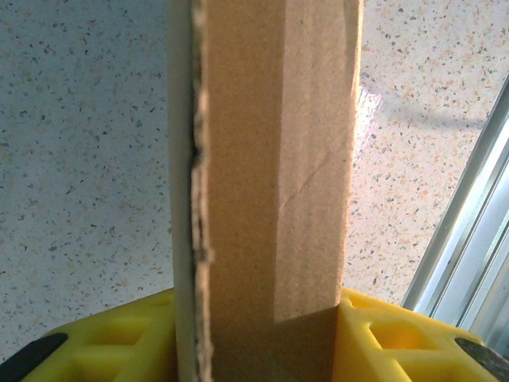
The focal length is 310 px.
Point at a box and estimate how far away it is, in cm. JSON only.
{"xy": [264, 71], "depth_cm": 5.8}
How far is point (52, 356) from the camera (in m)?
0.056
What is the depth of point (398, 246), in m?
0.235
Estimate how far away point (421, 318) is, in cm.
7.0
